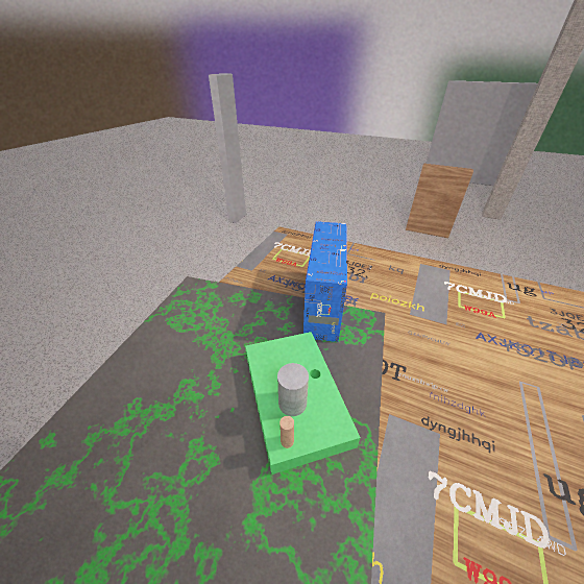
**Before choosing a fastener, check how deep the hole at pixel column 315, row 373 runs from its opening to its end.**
1 centimeter

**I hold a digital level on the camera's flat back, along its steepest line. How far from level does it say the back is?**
51°

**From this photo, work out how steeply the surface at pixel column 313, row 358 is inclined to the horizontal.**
0°

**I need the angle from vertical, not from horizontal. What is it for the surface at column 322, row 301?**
0°

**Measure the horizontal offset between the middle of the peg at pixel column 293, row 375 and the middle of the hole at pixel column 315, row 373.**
3 centimeters

